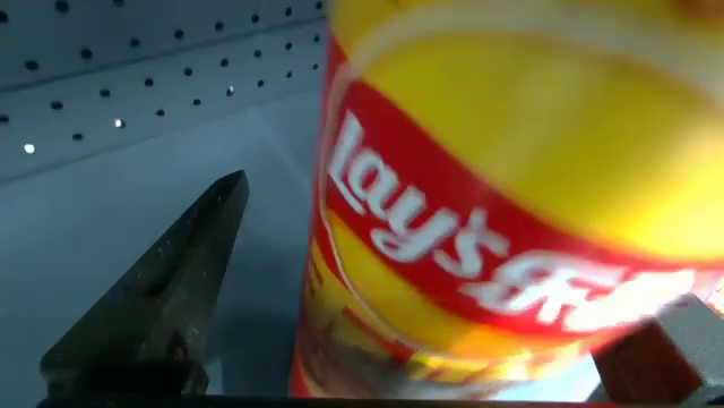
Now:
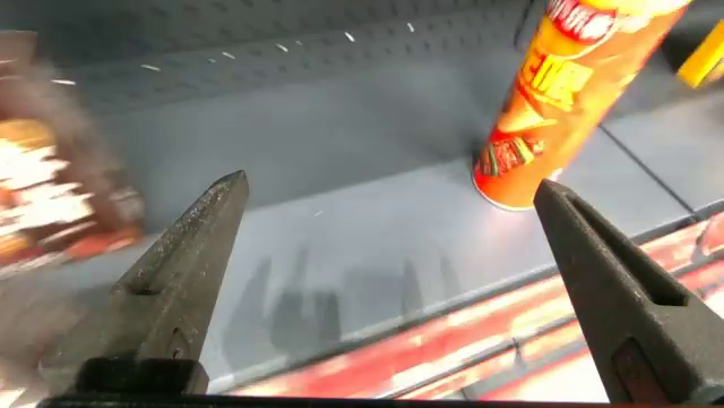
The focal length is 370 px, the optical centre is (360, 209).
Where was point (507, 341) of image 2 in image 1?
out of view
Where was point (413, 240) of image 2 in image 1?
out of view
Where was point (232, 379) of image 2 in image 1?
out of view
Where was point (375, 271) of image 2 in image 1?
out of view
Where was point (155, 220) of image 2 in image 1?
out of view
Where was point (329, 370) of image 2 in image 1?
out of view
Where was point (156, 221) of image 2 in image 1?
out of view
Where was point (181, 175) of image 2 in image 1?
out of view
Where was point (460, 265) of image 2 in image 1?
out of view
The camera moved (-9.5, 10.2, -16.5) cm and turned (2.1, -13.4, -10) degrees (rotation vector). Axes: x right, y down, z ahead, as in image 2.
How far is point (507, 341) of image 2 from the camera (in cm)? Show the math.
In image 1: out of view, so can't triangulate
Depth by eye ≈ 25.6 cm
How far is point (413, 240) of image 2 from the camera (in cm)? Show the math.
In image 1: out of view, so can't triangulate
Depth by eye ≈ 30.1 cm
